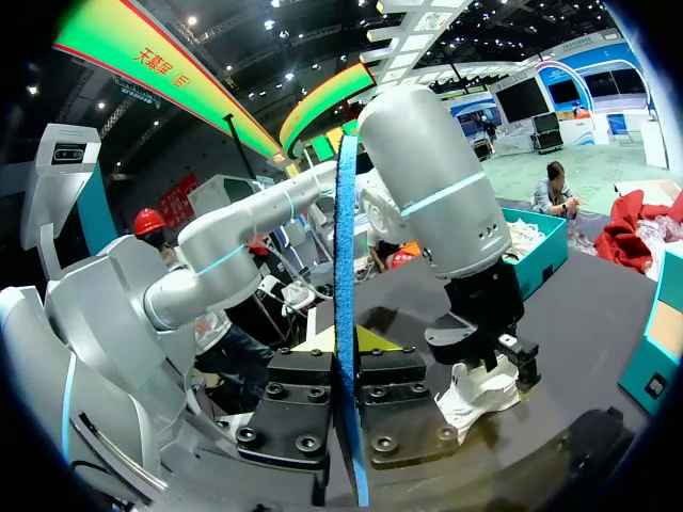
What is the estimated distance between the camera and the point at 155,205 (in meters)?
5.748

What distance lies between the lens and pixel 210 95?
4.469 meters

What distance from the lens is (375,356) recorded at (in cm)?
8.7

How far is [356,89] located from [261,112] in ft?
11.522

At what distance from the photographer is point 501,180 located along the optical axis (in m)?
3.872

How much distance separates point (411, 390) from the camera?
0.071 meters

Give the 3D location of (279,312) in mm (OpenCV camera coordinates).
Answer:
(-660, 667, 2161)

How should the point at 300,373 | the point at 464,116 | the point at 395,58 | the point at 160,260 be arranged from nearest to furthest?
the point at 300,373 → the point at 160,260 → the point at 395,58 → the point at 464,116

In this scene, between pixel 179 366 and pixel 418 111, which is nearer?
pixel 418 111

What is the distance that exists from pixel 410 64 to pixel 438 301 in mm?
9080

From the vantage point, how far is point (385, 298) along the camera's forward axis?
2.916 feet

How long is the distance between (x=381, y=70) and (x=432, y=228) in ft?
29.302

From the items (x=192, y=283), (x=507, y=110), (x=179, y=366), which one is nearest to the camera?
(x=192, y=283)

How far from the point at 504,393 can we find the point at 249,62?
24.099 ft

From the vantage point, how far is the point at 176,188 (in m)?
5.928

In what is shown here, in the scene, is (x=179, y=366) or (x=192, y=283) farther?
(x=179, y=366)

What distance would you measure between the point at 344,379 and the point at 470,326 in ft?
0.519

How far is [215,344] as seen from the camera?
1.176m

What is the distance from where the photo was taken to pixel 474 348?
18.0 centimetres

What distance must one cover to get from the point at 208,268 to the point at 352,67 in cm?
813.5

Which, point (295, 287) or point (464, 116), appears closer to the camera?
point (295, 287)

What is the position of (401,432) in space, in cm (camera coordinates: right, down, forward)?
(1.9, 6.0, 5.3)

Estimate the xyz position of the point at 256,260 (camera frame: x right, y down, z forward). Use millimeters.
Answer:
(-960, 160, 2352)
